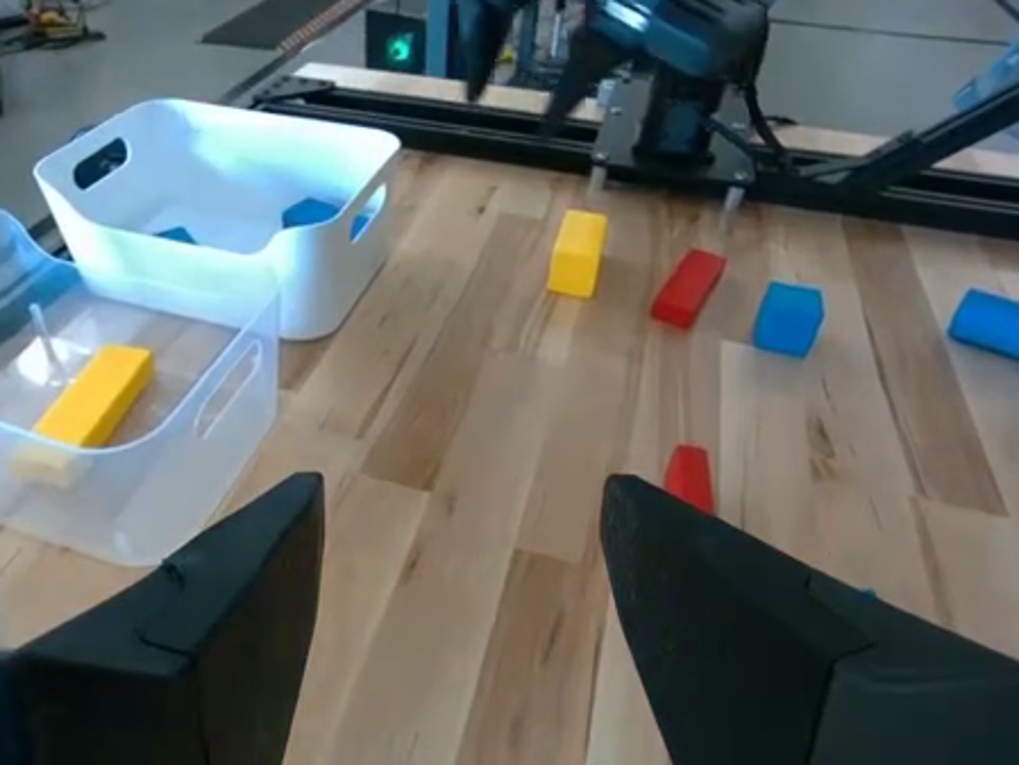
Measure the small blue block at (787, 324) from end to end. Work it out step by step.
Real span ≈ 4.0 cm
Opposite edges: (780, 353), (797, 287)
Apparent span = sqrt((797 - 780)^2 + (353 - 287)^2) = 68 px
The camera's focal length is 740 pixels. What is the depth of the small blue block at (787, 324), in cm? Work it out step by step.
Depth = focal length * real span / apparent span = 740 * 4.0 / 68 = 43.5 cm
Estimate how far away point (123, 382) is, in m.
0.378
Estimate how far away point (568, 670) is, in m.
0.285
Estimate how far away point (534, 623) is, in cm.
30.1
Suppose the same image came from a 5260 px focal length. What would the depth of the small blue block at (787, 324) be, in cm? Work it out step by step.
Depth = focal length * real span / apparent span = 5260 * 4.0 / 68 = 309.4 cm
